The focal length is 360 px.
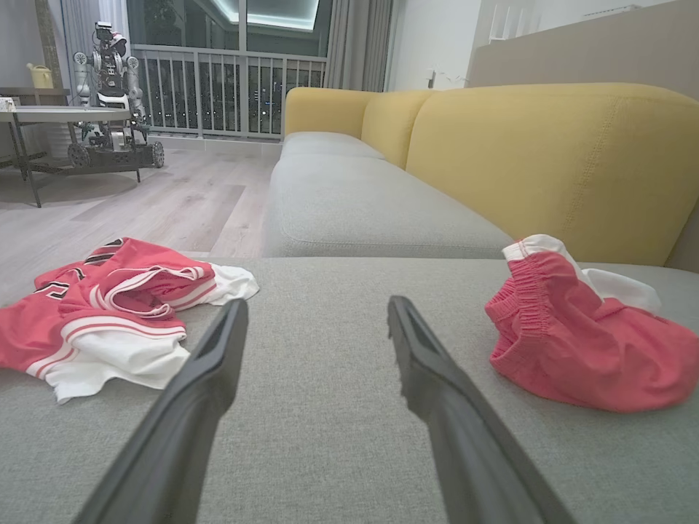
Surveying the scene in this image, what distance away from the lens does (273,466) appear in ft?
0.734

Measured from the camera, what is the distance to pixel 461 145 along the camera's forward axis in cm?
124.5

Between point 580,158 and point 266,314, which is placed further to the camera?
point 580,158

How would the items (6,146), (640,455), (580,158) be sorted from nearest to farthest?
(640,455) < (580,158) < (6,146)

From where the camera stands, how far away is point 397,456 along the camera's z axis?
24.2 cm

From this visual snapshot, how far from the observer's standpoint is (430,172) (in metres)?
1.490

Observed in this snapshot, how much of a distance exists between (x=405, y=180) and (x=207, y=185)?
171.1 centimetres

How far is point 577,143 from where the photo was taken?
0.762m

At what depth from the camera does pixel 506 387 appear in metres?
0.310

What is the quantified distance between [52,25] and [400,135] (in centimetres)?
302.3

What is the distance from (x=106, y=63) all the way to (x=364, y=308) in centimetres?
300.7

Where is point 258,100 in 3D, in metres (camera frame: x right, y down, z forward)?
(-0.993, -1.767, 3.854)

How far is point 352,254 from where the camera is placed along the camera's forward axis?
0.735 metres

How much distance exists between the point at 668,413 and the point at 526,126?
30.92 inches

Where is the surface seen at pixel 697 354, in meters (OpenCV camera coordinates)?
(0.303, 0.081, 0.319)

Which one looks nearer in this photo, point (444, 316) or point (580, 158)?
point (444, 316)

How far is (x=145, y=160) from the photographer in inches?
107.29

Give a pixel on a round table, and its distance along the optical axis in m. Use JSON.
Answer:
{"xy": [46, 116], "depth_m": 1.633}
